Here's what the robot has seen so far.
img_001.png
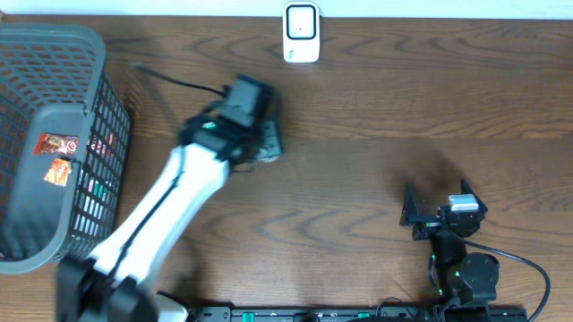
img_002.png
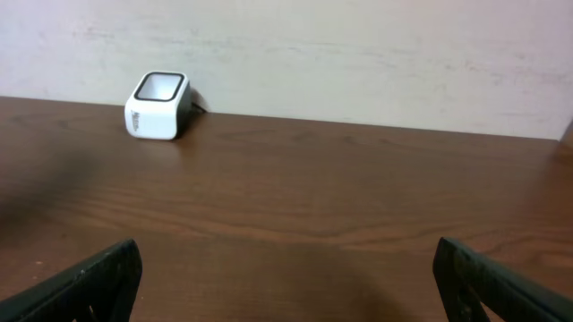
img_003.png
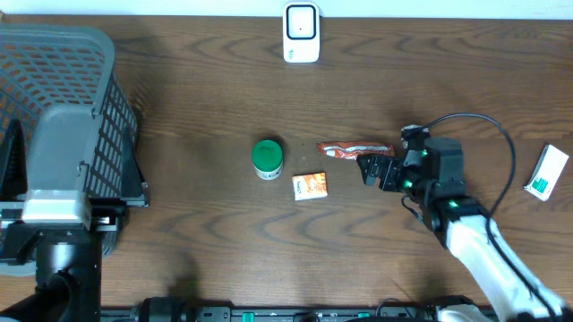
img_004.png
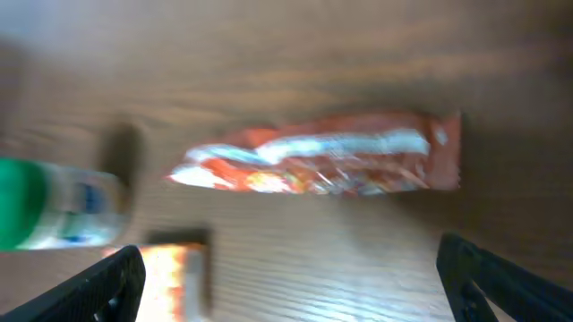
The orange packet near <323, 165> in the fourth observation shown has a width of 0.048 m.
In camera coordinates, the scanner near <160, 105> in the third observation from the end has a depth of 0.469 m.
